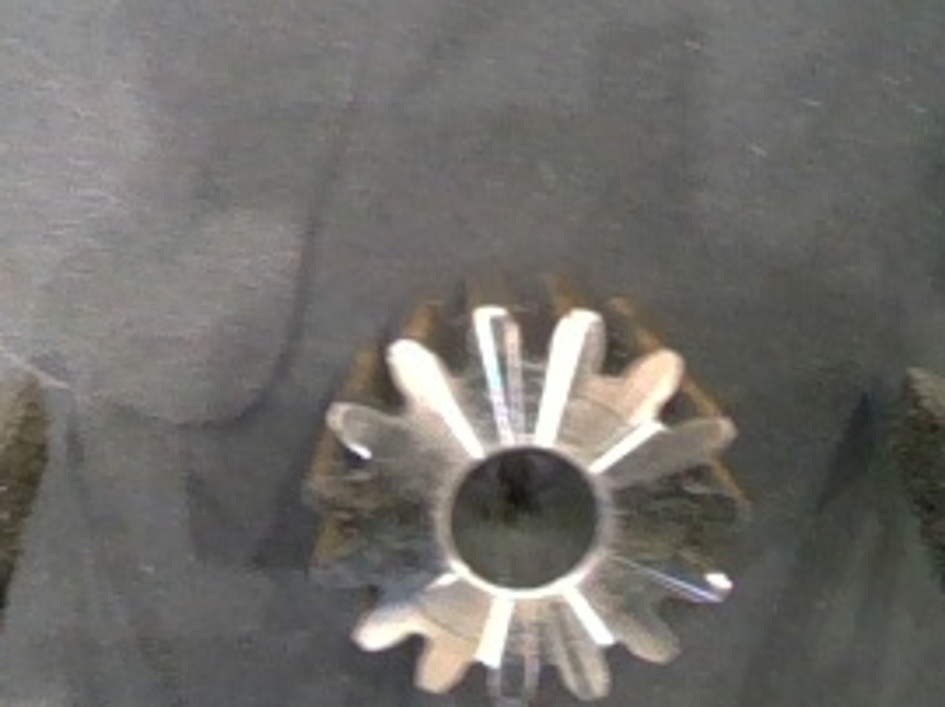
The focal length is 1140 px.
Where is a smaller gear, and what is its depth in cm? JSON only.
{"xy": [575, 509], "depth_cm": 10.7}
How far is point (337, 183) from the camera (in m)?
0.12
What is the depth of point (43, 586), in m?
0.14
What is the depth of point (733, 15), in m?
0.12
